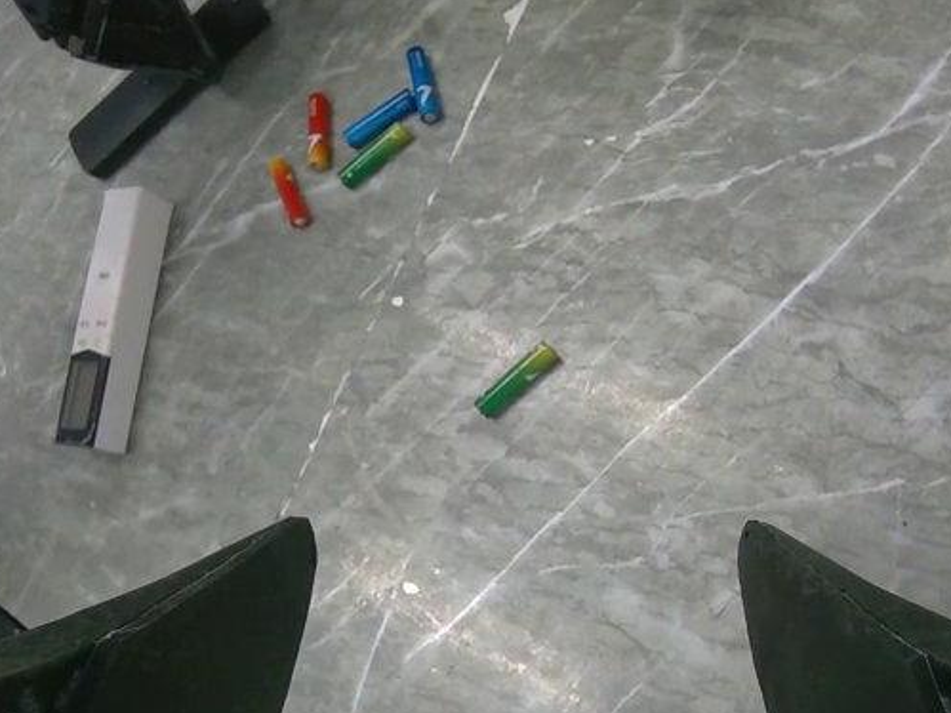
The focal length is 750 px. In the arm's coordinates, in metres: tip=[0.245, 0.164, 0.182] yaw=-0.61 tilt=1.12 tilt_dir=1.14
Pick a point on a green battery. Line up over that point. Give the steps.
Green battery: at (542, 359)
Where the gripper would land: (689, 575)
Offset right in the picture ≈ -0.061 m
Offset up in the picture ≈ 0.096 m
Picture right, in the arm's axes = (cos(yaw), sin(yaw)) = (cos(-0.61), sin(-0.61)) = (0.820, -0.573)
Picture up, in the arm's axes = (-sin(yaw), cos(yaw)) = (0.573, 0.820)
Move = offset right × picture right + offset up × picture up = -0.061 × (0.820, -0.573) + 0.096 × (0.573, 0.820) = (0.005, 0.114) m
New position = tip + move = (0.245, 0.164) + (0.005, 0.114) = (0.250, 0.278) m
Length of the move = √(0.005² + 0.114²) = 0.114 m
Lined up before the move (within 0.02 m)? 0.114 ≥ 0.02, so no
